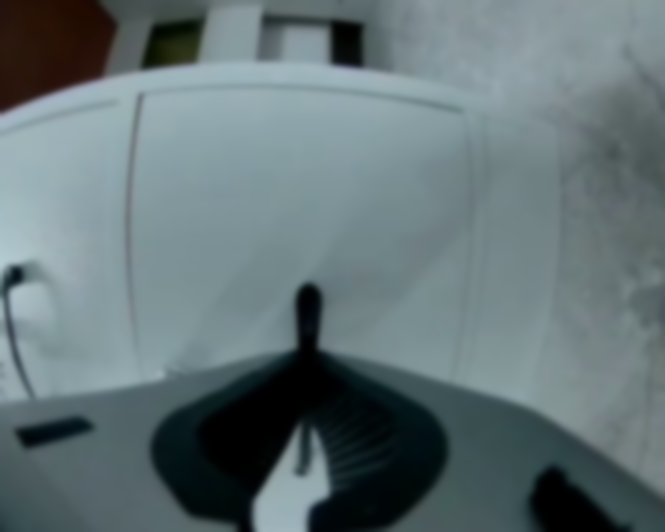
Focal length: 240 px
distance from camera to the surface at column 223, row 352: 10.7cm
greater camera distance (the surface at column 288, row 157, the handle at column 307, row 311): the handle at column 307, row 311
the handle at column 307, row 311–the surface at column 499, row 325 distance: 11.9cm
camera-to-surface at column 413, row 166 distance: 10.8cm
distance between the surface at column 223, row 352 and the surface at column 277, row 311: 3.5cm
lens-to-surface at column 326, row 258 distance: 10.8cm
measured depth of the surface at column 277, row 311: 10.8cm
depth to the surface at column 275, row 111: 9.2cm
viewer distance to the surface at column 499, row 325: 13.5cm
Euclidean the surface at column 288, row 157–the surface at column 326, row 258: 4.9cm
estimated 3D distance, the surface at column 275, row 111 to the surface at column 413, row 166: 7.0cm
